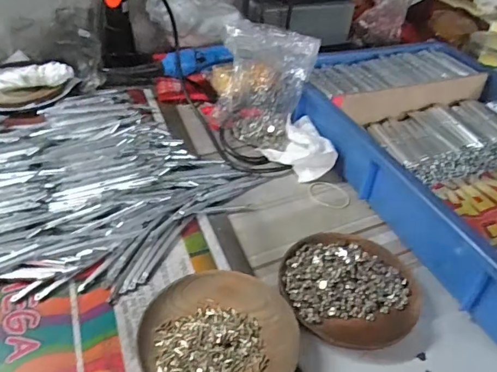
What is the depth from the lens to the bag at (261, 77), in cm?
52.0
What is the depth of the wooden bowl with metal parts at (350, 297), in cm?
37.2
